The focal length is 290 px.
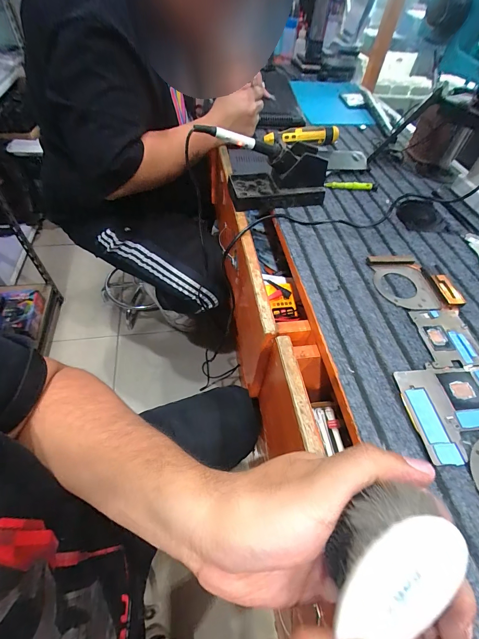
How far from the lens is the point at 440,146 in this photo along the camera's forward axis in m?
0.603

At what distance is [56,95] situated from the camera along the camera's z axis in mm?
494

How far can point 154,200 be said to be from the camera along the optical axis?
80.4 centimetres

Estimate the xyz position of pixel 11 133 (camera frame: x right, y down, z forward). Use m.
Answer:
(-1.090, -0.890, 1.401)

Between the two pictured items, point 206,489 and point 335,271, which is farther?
point 335,271

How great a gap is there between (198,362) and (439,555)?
1175mm

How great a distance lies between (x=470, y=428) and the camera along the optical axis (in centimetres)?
29.3

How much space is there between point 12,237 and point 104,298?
62.1cm

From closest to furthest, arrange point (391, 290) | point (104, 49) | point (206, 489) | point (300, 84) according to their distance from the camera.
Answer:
point (206, 489) < point (391, 290) < point (104, 49) < point (300, 84)

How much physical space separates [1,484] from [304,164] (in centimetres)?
54.4

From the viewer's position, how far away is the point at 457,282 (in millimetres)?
432

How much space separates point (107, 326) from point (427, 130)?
4.195ft

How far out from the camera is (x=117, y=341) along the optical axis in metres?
1.235

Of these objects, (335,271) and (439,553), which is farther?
(335,271)

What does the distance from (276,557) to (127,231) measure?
0.781m

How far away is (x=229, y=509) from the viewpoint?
0.144 metres

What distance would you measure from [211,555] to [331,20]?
57.56 inches

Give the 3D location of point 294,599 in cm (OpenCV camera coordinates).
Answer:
(3.0, 15.0, 15.7)

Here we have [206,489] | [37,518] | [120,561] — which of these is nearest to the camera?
[206,489]

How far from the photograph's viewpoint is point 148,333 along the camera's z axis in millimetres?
1263

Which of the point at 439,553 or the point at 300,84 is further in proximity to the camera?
the point at 300,84

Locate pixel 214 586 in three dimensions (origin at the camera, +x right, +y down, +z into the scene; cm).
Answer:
(-1.3, 13.8, 15.2)

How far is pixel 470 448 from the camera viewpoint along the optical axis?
0.283 metres
